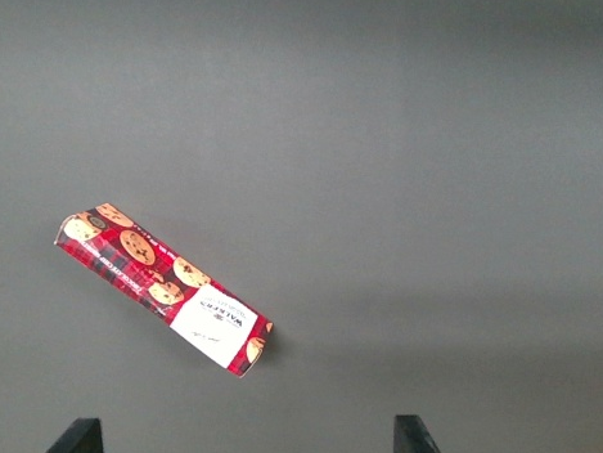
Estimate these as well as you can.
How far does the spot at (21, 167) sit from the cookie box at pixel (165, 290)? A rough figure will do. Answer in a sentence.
The actual distance between the cookie box at pixel (165, 290) and the spot at (21, 167) is close to 8 in.

